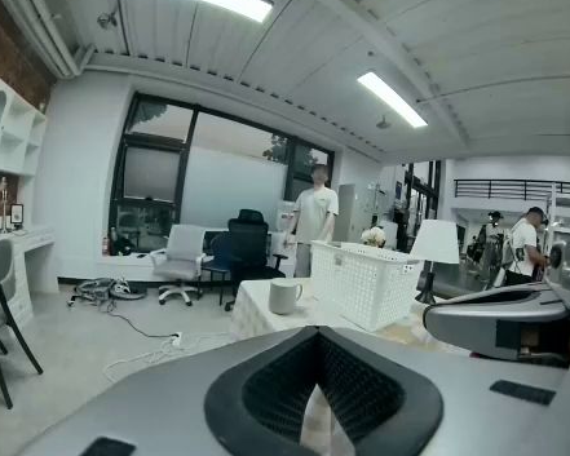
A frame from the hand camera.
Q: What is the depth value of the cup located at <283, 296>? Report lengths in m.
A: Its depth is about 0.55 m.
Q: Give the 3D distance separating pixel <270, 218> and the cup located at <283, 296>. Report lengths in m.
A: ~2.87 m
Q: What's the camera's distance to pixel <319, 107>? Report lengths in m.
A: It's roughly 2.82 m from the lens.
Q: I want to know how far pixel <314, 237> is from the camera. Report lengths in m.
A: The camera is 2.03 m from pixel <314, 237>.
